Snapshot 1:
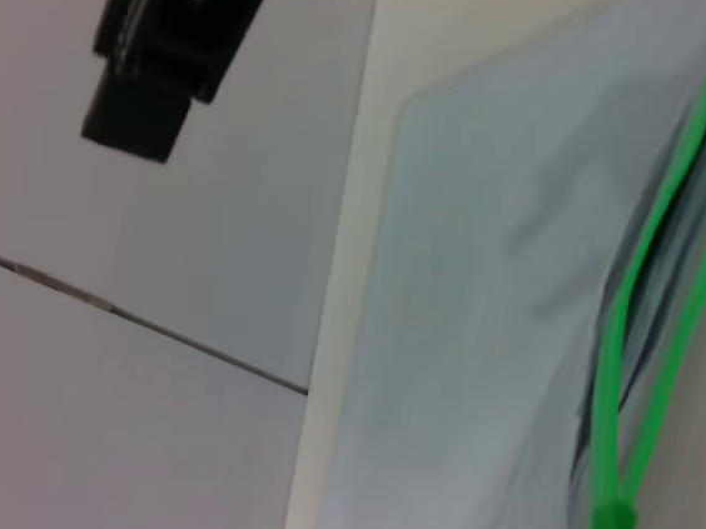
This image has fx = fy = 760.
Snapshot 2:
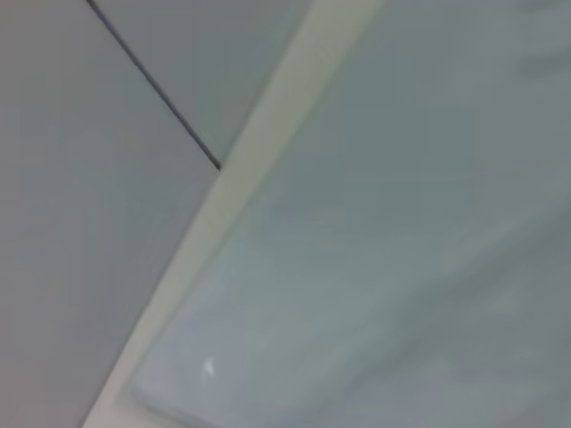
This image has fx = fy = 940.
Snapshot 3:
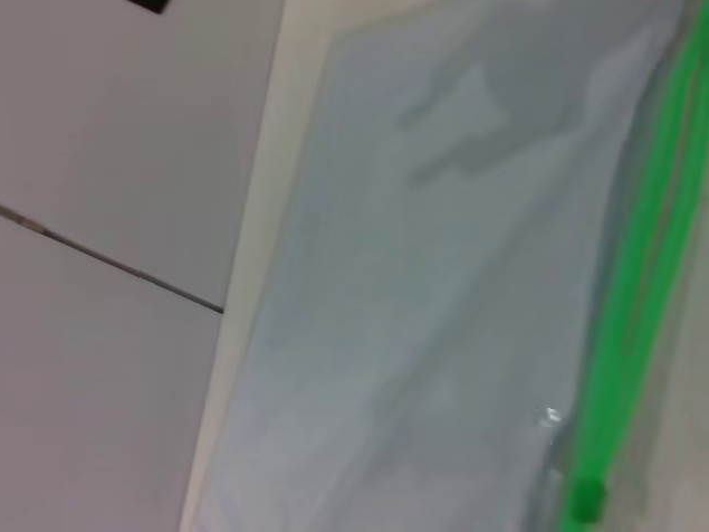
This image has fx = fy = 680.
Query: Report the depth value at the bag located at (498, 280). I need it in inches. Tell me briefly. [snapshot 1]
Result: Somewhere near 13.7 in.
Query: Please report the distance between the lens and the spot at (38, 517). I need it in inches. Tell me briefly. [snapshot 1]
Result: It's 12.5 in away.
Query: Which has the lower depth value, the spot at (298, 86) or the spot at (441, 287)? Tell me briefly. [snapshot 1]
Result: The closer one is the spot at (441, 287).
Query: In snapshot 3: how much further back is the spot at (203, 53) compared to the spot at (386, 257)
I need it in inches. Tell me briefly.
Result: 3.1 in more distance.
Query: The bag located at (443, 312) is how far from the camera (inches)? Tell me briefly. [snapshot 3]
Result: The depth is 12.5 in.
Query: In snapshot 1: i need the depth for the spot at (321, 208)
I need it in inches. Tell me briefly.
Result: Depth: 18.2 in.
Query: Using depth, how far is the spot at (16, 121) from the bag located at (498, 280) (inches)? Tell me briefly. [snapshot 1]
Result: Around 8.9 in, point to point.
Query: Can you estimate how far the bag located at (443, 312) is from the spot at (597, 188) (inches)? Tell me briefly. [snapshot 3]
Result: 3.4 in
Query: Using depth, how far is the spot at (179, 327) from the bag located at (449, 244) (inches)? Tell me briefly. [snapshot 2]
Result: About 5.3 in.
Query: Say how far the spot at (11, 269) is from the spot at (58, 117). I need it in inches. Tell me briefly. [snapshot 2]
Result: I get 2.7 in.
